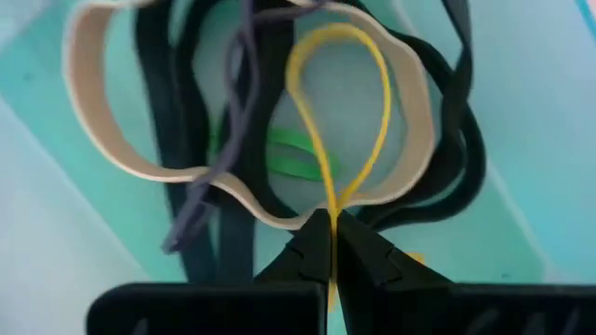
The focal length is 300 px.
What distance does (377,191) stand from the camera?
0.124 meters

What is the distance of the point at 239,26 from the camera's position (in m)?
0.123

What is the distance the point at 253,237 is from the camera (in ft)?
0.429

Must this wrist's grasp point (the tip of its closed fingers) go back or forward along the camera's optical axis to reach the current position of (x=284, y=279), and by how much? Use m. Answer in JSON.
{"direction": "back", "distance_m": 0.050}

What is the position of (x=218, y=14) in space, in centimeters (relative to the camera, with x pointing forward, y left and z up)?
(12.4, 3.4, 6.5)

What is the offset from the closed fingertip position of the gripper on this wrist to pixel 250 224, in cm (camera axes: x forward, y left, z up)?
(1.9, 3.1, -0.5)

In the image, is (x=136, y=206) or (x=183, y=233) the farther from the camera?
(x=136, y=206)

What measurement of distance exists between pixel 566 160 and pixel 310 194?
0.363 feet

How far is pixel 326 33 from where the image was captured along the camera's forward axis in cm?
12.0

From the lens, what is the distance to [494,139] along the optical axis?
0.420 ft

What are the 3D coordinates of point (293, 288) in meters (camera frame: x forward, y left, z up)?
(0.035, 0.001, -0.014)

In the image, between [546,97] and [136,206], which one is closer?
[546,97]

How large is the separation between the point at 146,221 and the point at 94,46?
8.1 cm

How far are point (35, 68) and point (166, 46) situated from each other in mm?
72

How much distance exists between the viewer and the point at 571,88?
12.2cm

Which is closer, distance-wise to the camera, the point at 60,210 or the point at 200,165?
the point at 200,165

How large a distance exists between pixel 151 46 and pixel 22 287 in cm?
15.2

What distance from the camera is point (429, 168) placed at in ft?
0.403

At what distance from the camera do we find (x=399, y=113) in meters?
0.128

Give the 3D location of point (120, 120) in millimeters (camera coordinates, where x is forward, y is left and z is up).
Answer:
(138, 82, 23)

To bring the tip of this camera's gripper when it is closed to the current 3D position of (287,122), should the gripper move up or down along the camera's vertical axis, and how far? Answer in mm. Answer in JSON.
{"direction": "up", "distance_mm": 39}

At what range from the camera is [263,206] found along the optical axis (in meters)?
0.127

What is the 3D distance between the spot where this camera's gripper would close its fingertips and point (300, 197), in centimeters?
3.1

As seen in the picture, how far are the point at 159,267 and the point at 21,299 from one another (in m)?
0.084

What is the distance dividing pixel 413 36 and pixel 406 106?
0.090 ft
